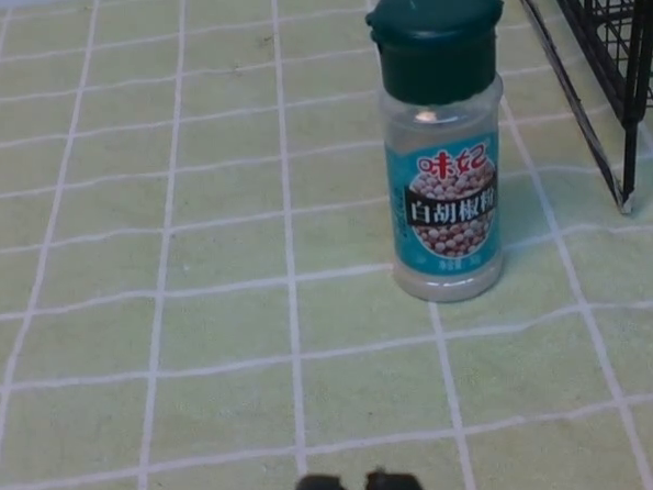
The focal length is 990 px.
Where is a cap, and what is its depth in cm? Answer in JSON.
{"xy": [435, 17], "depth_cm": 27.9}
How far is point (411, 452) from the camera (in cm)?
29.4
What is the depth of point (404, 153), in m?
0.305
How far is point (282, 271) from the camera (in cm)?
36.1
